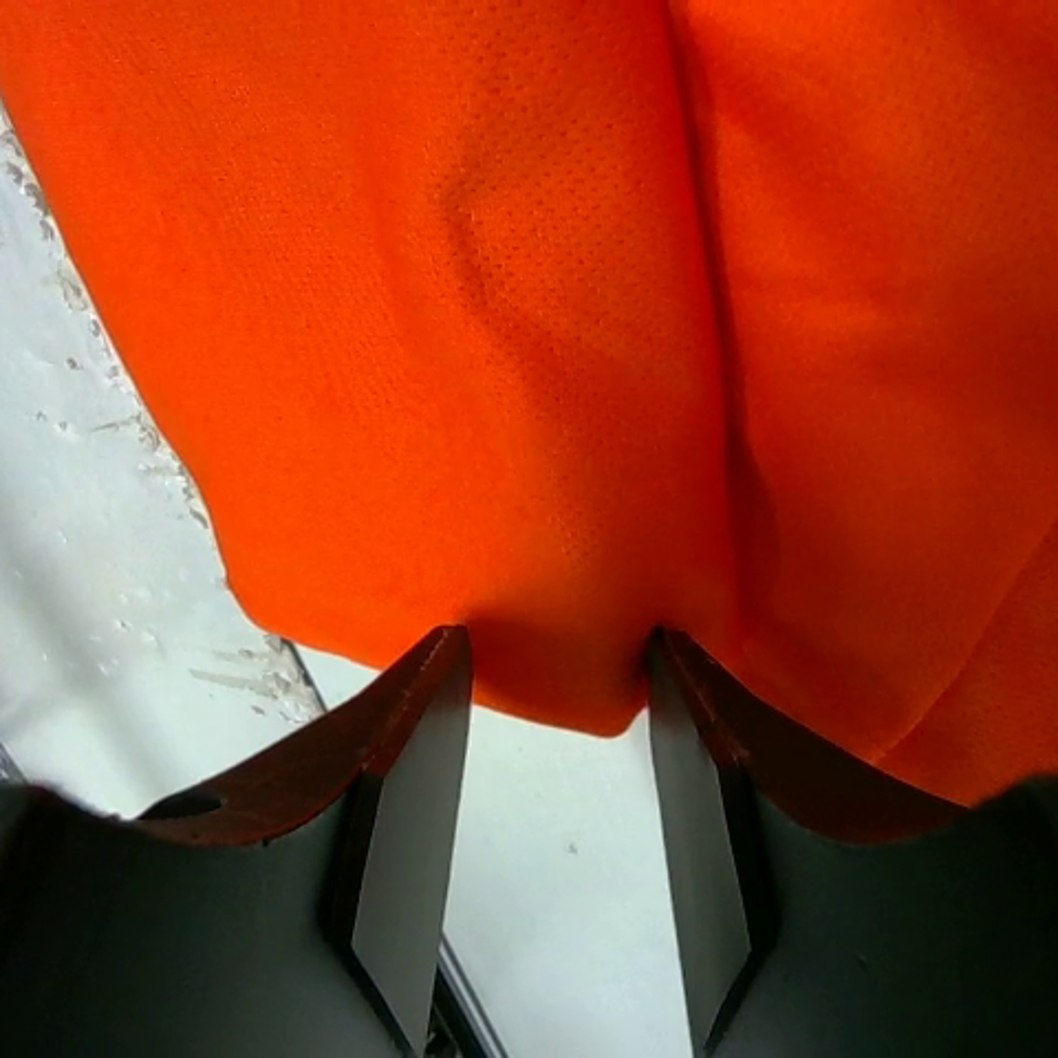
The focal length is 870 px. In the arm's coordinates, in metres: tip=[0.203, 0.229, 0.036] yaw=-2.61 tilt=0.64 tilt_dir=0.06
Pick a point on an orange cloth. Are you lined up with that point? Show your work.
Orange cloth: pixel (790, 331)
Where the gripper would land if it went straight down: (554, 646)
Gap right in the image ~ 0.027 m
Gap up in the image ~ 0.056 m
Image right, in the arm's axes = (cos(yaw), sin(yaw)) = (cos(-2.61), sin(-2.61)) = (-0.862, -0.507)
Image up, in the arm's axes = (-sin(yaw), cos(yaw)) = (0.507, -0.862)
Move = gap right * image right + gap up * image up = 0.027 * (-0.862, -0.507) + 0.056 * (0.507, -0.862) = (0.005, -0.062) m
New position = tip + move = (0.203, 0.229) + (0.005, -0.062) = (0.208, 0.167) m
Distance to move = sqrt(0.005**2 + (-0.062)**2) = 0.062 m
Lined up (within 0.02 m)? 0.062 >= 0.02, so no
